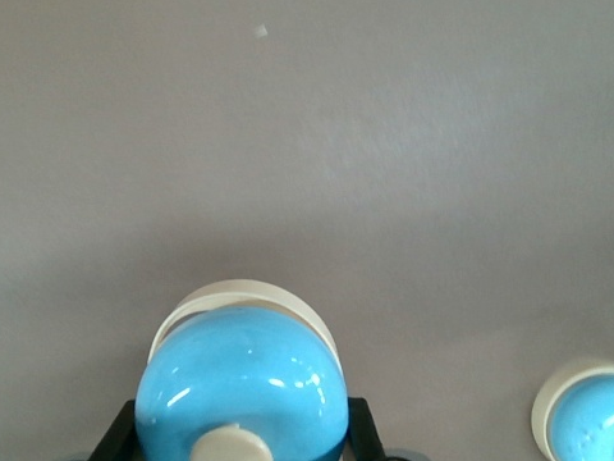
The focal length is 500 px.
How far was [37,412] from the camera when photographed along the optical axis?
26.3cm

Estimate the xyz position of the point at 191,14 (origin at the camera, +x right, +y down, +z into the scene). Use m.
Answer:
(-0.060, -0.111, 0.253)

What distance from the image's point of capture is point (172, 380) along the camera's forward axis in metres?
0.12

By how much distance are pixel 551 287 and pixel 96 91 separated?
26.0 centimetres

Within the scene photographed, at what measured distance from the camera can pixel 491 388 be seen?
0.877 feet

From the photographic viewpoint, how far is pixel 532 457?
27.0 cm

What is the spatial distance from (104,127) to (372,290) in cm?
16.5

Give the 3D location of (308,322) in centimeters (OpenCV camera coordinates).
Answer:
(0.0, 2.7, 14.5)

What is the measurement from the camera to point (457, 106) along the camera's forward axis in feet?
0.85

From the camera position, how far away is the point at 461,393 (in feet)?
0.88

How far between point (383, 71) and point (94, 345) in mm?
211

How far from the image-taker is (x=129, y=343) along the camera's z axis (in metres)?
0.26

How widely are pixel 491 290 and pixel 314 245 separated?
96 mm

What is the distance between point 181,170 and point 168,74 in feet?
0.16

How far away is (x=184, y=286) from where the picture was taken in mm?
261

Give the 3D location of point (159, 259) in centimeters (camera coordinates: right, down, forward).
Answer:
(-7.9, 1.5, 26.0)

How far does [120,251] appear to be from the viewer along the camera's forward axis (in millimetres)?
259

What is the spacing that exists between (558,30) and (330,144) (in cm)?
12.7
